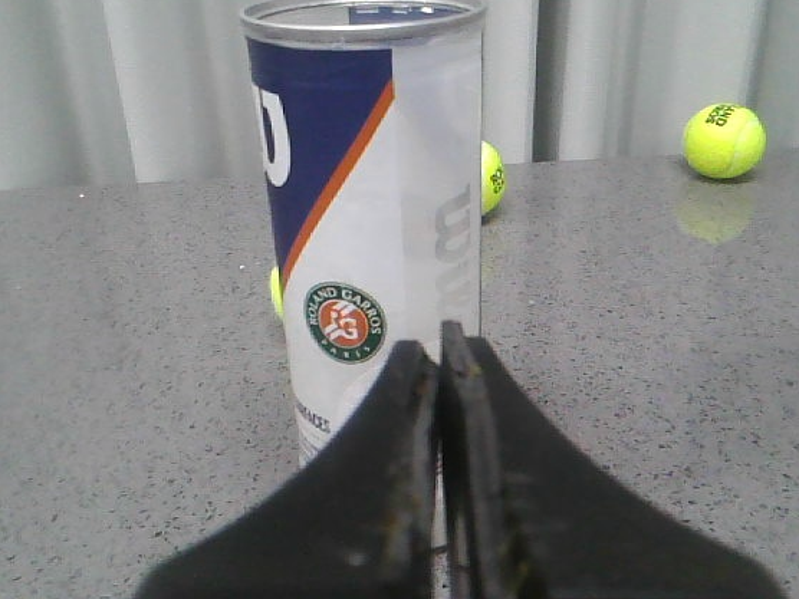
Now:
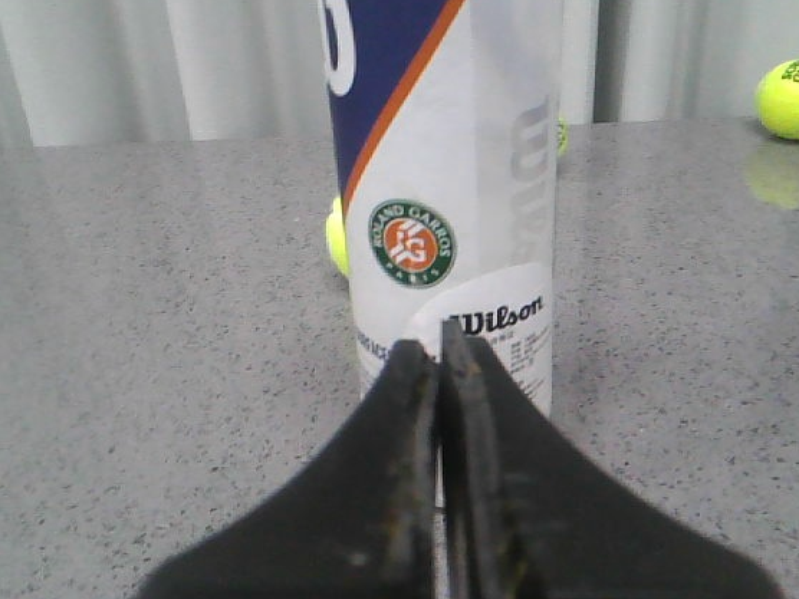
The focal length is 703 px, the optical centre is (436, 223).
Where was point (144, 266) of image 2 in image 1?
[86, 320]
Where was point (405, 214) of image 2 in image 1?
[338, 296]
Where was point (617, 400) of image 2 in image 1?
hidden
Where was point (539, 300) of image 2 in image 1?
hidden
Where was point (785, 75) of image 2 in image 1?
[708, 119]
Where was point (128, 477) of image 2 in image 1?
[72, 544]
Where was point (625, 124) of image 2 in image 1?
[563, 163]
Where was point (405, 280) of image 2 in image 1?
[339, 356]
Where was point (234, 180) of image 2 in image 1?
[179, 225]
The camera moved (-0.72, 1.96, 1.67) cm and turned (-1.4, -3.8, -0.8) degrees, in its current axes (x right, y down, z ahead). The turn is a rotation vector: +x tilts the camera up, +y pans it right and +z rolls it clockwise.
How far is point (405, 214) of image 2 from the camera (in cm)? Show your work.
In image 1: (338, 296)
Lens distortion: small
Without the rotation = (338, 296) rotated by (1.4, 3.8, 0.8) degrees = (384, 277)
Shift in y = 277 - 214 = 63 px
Pixels from centre = 277 - 223 = 54 px
Depth = (focal length * move down - pixels from centre * move ahead) / shift = (703 * 1.96 - 54 * 1.67) / 63 = (1377.88 - 90.18) / 63 = 1287.7 / 63 = 20.4 cm
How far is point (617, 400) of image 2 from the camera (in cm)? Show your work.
In image 1: hidden, so can't triangulate
Depth by eye ≈ 31.5 cm
